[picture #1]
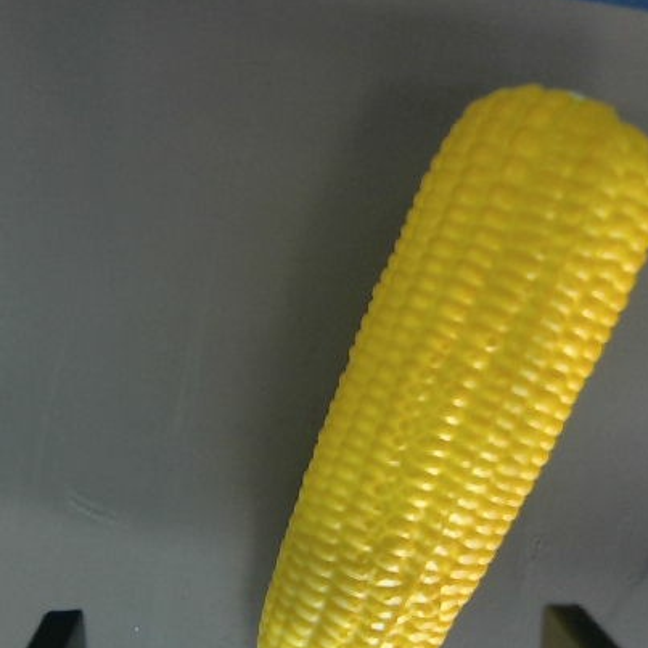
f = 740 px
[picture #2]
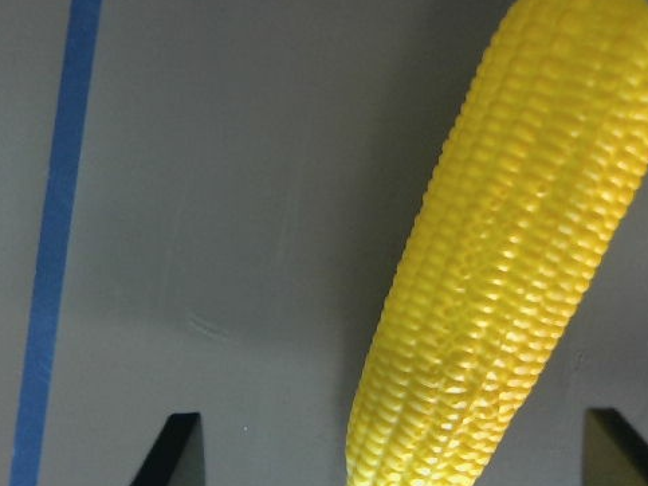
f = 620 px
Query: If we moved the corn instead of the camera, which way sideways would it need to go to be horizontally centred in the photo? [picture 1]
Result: left
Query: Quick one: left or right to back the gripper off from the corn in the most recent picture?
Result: left
